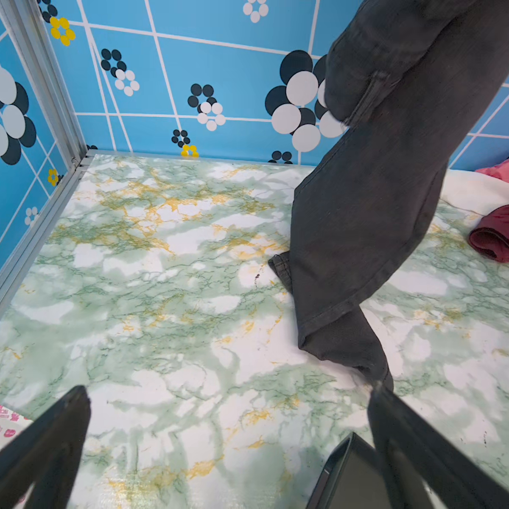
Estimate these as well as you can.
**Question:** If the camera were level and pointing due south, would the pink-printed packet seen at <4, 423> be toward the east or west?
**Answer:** east

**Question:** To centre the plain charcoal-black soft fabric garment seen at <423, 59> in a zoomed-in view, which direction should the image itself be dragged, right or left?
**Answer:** left

